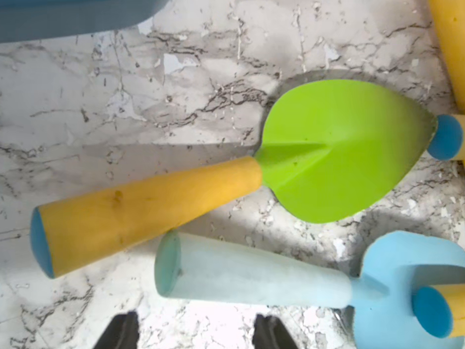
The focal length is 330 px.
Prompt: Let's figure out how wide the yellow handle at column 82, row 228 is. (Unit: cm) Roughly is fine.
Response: 2

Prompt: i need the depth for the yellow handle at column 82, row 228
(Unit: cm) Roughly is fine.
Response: 12

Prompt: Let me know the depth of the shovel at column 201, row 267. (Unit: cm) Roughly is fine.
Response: 14

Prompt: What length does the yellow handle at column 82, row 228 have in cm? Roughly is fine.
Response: 10

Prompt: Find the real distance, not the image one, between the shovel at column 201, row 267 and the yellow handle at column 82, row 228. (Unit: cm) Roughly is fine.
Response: 5

